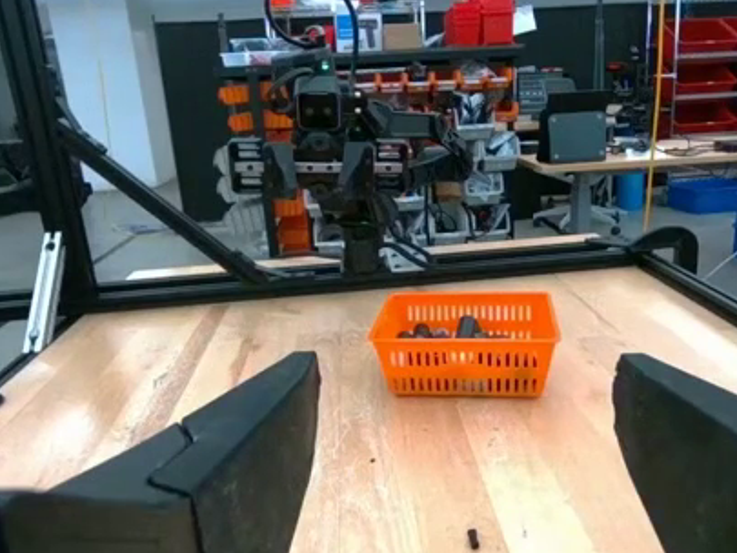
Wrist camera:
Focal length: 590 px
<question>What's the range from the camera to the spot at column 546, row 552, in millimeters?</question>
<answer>315 mm</answer>
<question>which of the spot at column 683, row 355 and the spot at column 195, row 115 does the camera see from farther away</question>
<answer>the spot at column 195, row 115</answer>
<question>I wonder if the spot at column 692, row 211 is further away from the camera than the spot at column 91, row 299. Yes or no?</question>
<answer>yes</answer>
